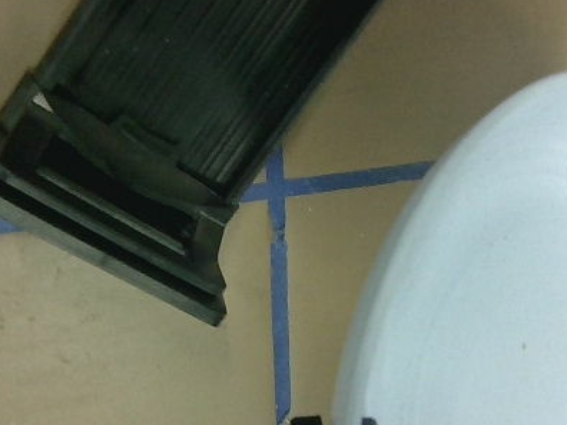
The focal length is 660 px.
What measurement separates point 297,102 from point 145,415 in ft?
0.67

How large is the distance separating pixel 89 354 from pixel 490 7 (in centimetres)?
28.9

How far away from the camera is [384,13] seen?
344 mm

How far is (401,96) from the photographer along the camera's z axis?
0.36m

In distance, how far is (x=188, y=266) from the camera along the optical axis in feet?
0.95

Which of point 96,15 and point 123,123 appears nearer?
point 96,15

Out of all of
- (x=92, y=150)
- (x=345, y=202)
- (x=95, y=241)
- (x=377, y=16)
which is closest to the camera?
(x=95, y=241)

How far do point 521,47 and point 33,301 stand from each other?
30.0cm

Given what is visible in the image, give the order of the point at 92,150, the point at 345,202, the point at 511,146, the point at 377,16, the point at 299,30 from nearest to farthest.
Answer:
the point at 511,146, the point at 92,150, the point at 299,30, the point at 377,16, the point at 345,202

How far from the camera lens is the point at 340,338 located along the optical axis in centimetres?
40.8

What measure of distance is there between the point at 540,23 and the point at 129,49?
0.23 m

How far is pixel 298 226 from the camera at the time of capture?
0.37 meters

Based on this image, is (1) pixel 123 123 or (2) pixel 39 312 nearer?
(1) pixel 123 123

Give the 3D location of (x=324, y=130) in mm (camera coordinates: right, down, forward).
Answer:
(22, -44, 357)

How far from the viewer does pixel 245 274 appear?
373 mm

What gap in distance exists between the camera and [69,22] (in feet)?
0.92

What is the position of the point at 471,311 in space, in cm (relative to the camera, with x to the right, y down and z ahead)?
(5.7, 3.0, 20.0)

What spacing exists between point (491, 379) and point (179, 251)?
0.14 metres

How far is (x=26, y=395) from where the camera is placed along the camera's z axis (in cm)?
35.9

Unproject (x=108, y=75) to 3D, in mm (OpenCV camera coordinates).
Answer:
(-77, -60, 291)

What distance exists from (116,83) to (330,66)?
99 millimetres

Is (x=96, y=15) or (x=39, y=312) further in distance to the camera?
(x=39, y=312)

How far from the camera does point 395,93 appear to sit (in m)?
0.36
